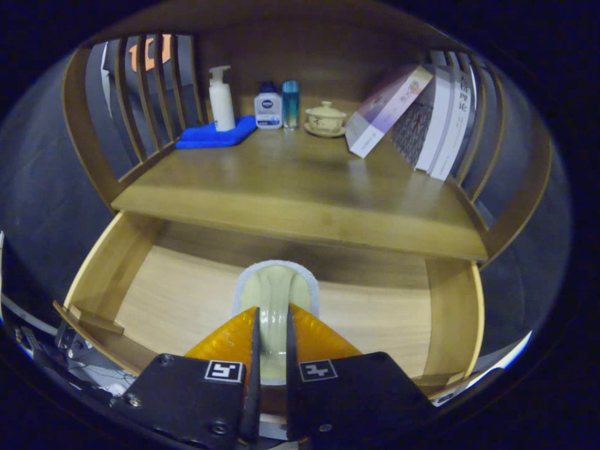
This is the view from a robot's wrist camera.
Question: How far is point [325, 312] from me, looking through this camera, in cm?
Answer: 24.8 centimetres

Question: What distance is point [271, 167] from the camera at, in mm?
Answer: 279 millimetres

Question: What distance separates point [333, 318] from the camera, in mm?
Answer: 243 millimetres

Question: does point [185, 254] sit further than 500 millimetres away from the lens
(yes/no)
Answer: no

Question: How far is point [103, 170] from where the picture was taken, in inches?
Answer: 6.8 inches

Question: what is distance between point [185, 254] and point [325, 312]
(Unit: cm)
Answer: 23.9 centimetres

